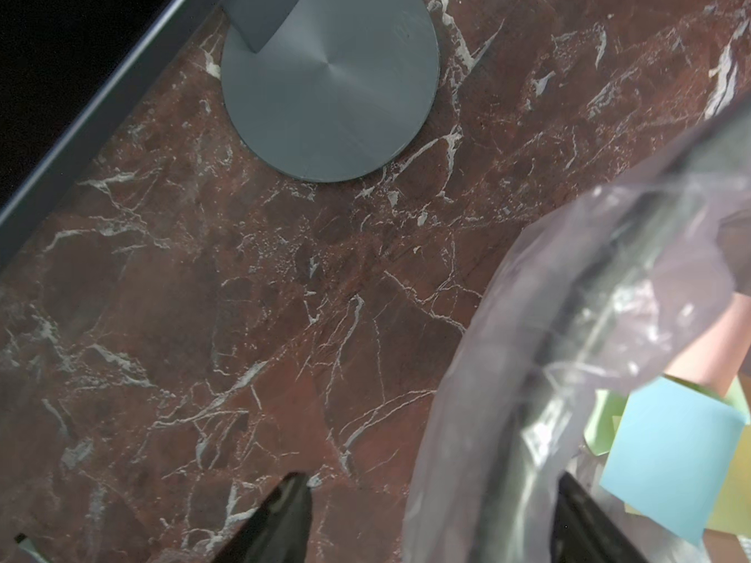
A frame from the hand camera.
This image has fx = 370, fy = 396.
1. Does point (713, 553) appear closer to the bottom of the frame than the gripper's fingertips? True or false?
True
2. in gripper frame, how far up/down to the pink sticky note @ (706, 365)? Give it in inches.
Down: 1.8 in
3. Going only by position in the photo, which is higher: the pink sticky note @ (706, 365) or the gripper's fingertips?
The pink sticky note @ (706, 365)
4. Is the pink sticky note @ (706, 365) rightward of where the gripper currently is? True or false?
True
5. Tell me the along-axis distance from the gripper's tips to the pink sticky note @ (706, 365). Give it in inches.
Approx. 3.9 in
